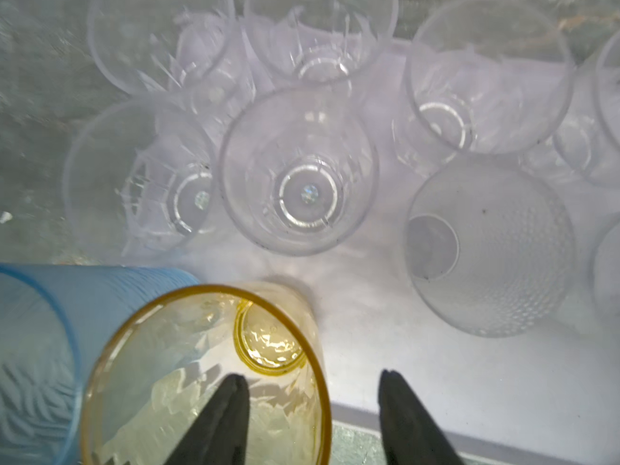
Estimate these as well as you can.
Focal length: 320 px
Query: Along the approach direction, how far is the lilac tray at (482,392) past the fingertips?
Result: Roughly 8.4 centimetres ahead of the tips.
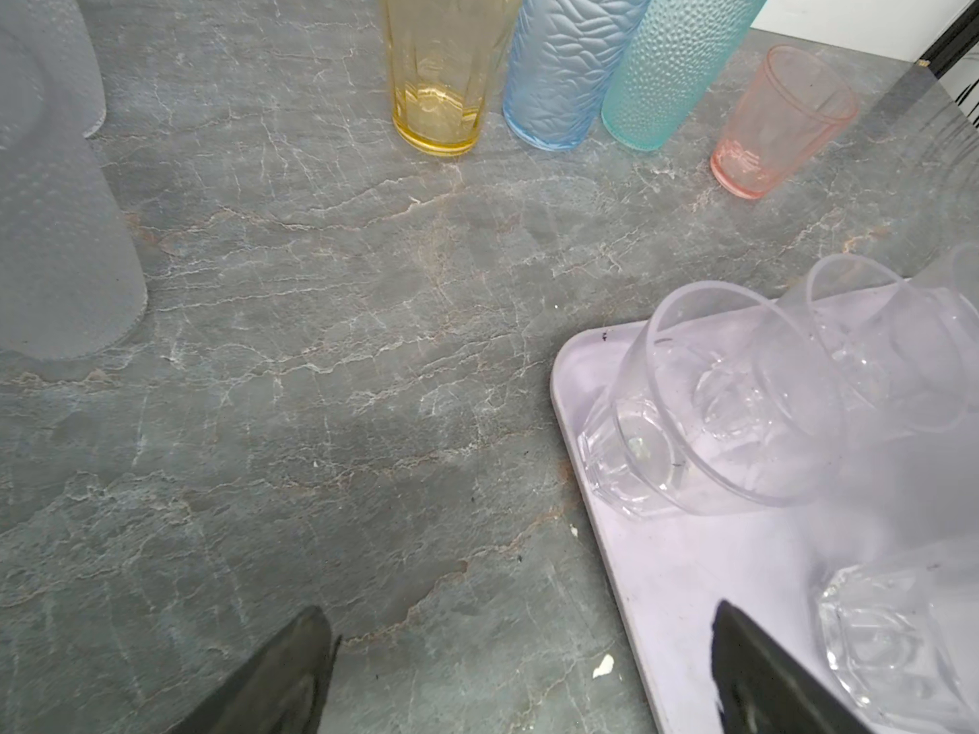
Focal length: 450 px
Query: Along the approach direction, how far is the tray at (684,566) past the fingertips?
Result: Roughly 9.9 centimetres ahead of the tips.
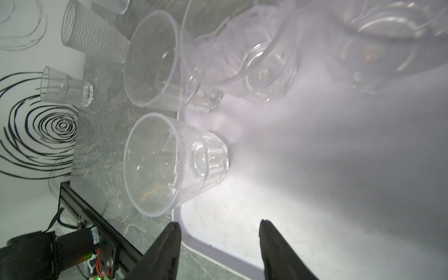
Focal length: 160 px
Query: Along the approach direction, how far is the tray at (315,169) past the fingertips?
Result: Roughly 5.6 centimetres ahead of the tips.
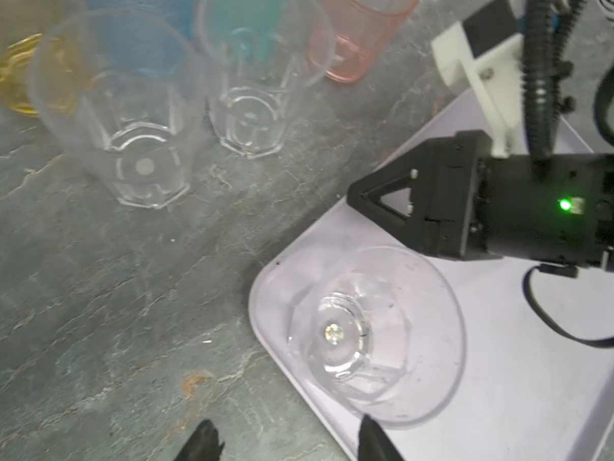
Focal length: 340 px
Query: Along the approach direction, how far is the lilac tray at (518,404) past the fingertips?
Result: Roughly 12.6 centimetres ahead of the tips.
